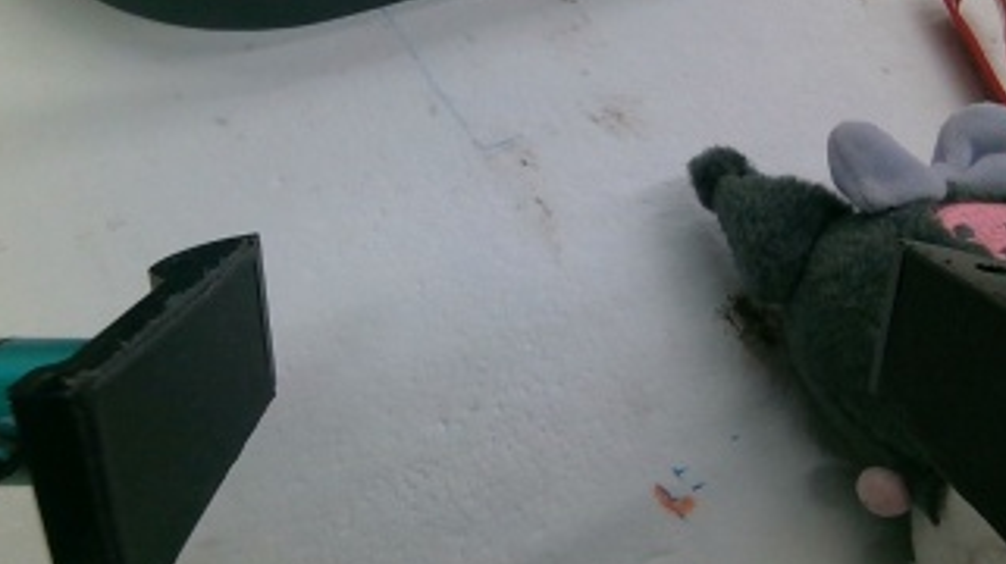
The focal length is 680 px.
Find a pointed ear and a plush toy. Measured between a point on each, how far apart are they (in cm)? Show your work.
Pointed ear: at (885, 177), depth ≈ 14.4 cm
Plush toy: at (973, 202), depth ≈ 14.0 cm
Gap in the image plane ≈ 1.7 cm
Depth gap = 14.4 - 14.0 = 0.4 cm
Distance = √(gap in the image plane² + depth gap²) = √(1.7² + 0.4²) = 1.7 cm
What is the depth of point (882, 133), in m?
0.15
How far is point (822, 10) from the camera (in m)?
0.25
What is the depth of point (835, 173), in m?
0.15
